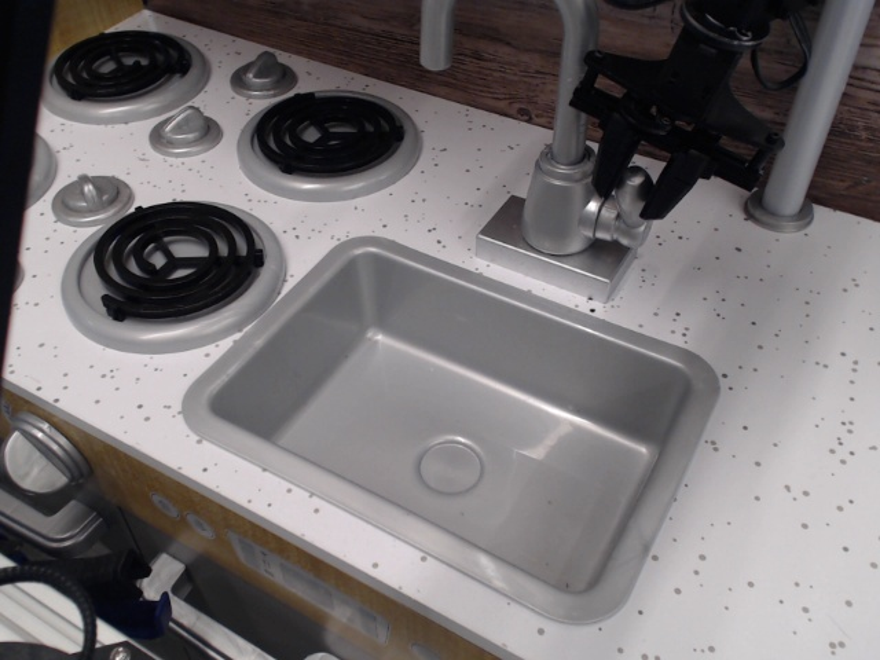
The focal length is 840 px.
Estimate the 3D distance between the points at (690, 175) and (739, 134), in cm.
3.0
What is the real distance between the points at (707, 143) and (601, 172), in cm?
5.5
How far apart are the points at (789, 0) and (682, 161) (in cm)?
8.6
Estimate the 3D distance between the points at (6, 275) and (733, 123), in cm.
34.2
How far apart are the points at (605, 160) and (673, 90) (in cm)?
5.1
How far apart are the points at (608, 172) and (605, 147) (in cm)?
1.5
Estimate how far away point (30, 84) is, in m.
0.13
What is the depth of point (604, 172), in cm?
43.3
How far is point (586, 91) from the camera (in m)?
0.42
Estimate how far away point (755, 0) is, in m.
0.34
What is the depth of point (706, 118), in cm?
39.2
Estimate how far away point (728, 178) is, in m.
0.41
